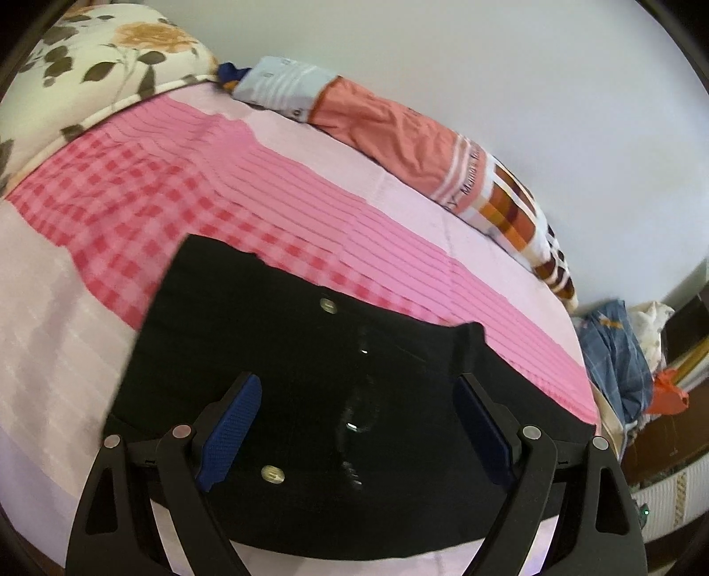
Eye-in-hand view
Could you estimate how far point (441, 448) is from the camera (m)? ~0.197 m
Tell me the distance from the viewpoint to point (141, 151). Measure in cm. ~21.5 cm
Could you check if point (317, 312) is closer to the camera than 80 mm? No
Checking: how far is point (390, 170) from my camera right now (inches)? ~18.7 in
